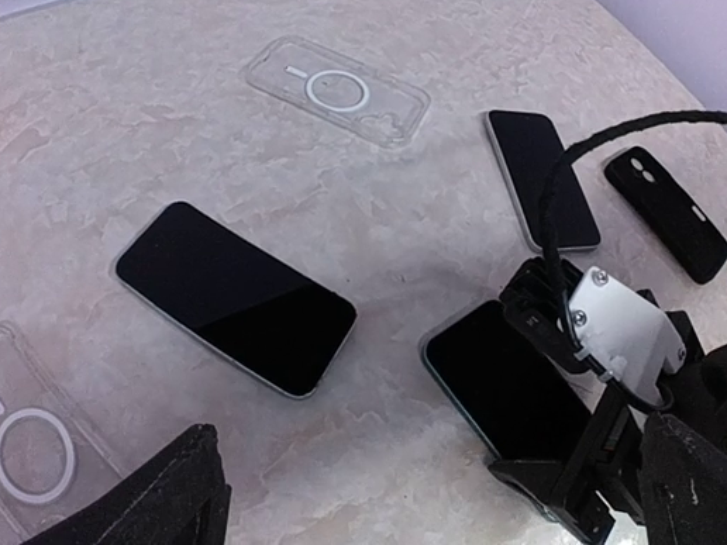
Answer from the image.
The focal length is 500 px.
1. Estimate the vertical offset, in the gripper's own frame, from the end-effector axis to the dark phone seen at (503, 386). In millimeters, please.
The gripper should go 147 millimeters down.
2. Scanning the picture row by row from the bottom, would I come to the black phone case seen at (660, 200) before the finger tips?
No.
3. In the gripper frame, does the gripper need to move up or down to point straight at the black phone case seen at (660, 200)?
The gripper should go down.
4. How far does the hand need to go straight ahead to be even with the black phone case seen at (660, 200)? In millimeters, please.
I'd say 346 millimeters.
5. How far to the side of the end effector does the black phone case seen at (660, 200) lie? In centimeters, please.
Probably 23.0 centimeters to the right.
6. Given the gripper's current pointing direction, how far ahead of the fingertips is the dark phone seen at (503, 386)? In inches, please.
Roughly 6.2 inches.
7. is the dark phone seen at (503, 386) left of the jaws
No
